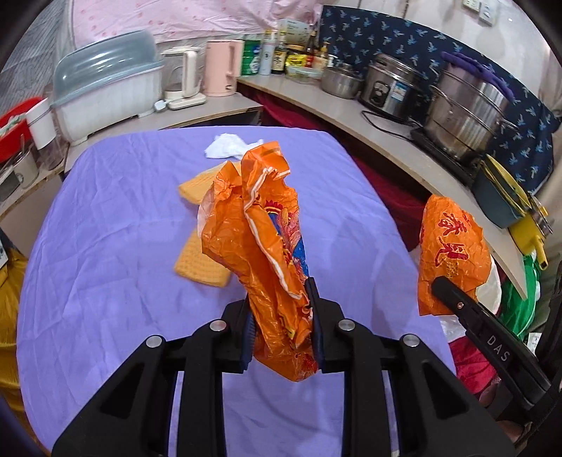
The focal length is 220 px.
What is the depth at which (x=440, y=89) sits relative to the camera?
1.453ft

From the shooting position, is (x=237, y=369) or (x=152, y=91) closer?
(x=237, y=369)

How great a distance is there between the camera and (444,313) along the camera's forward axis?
0.133 metres

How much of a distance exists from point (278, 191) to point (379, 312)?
0.241m

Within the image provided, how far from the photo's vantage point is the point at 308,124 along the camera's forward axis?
67.0 centimetres

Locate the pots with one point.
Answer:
[467, 115]

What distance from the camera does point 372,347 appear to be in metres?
0.061

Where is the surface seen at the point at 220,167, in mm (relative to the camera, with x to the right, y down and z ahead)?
(-108, -108, 361)

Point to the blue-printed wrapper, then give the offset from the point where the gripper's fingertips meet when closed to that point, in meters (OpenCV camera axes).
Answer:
(267, 238), offset (-0.005, -0.031, -0.049)

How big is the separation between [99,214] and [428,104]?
1267mm

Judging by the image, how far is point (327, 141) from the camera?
1.724 feet

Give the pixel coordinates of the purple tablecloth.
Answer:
[105,266]

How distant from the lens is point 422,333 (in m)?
0.241

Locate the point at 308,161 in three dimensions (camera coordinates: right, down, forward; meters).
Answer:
(0.056, -0.140, 0.439)

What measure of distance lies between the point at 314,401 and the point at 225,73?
0.943 metres

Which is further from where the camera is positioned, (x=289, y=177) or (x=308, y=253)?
(x=289, y=177)

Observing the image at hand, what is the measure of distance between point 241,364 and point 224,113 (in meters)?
0.725

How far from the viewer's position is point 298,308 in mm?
85

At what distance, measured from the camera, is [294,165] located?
42.1 centimetres

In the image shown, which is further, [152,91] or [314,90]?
[314,90]
